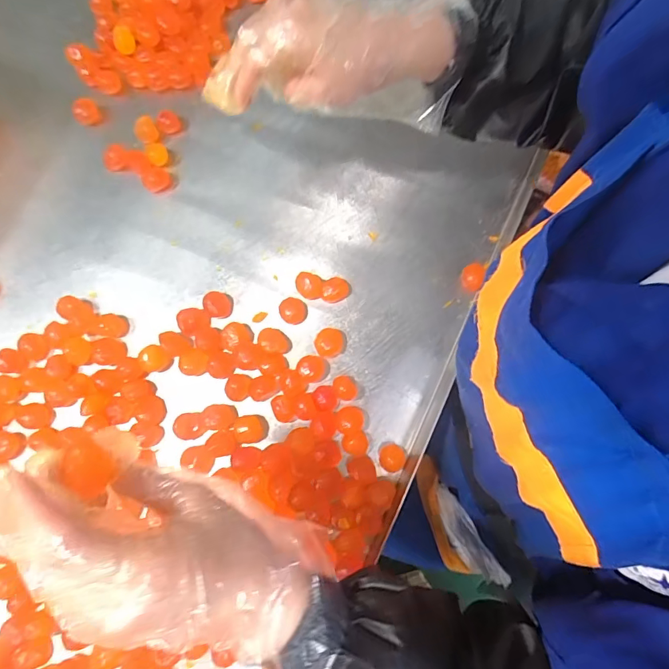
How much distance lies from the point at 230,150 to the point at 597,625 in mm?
494

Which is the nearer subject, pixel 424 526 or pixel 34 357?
pixel 34 357

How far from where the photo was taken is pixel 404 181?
1.520 ft

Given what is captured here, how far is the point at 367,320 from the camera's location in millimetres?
433

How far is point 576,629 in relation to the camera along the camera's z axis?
0.212 metres

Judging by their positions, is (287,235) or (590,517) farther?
(287,235)

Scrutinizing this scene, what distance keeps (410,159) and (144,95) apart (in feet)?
1.001

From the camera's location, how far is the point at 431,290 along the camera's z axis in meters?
0.439

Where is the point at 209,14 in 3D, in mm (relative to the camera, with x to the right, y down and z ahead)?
(-142, -361, 506)

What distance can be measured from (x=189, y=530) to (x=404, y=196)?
0.377 m

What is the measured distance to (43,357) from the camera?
42.3cm

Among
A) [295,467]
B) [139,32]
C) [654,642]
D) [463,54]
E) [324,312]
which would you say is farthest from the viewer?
[139,32]

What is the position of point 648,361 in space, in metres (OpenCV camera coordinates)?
(0.127, 0.011, 0.181)

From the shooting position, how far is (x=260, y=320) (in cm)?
43.2

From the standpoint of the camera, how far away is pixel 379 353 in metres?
0.425

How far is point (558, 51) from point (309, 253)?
255 millimetres

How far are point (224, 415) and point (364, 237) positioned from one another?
0.223 meters

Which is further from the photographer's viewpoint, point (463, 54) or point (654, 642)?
point (463, 54)

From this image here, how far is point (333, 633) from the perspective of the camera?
0.219 metres

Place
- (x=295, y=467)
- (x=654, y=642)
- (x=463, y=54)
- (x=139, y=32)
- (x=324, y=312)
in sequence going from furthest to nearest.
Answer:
(x=139, y=32) > (x=324, y=312) > (x=295, y=467) > (x=463, y=54) > (x=654, y=642)

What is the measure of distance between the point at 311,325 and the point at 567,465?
0.877ft

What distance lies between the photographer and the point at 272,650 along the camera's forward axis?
8.51 inches

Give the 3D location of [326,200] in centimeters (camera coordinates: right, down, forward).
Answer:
(-0.9, -14.0, 46.5)
